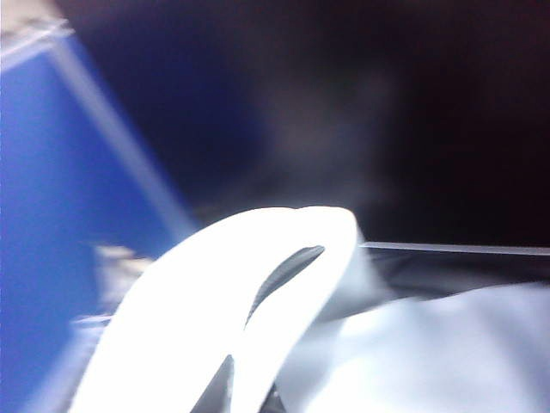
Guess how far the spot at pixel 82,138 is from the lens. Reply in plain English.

Looking through the camera, the spot at pixel 82,138 is about 0.655 metres away.

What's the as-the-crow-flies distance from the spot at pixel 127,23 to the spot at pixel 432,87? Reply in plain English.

A string stretched from the spot at pixel 127,23 to the spot at pixel 432,87 would measure 0.267 metres.

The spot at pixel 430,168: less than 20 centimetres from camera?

nope

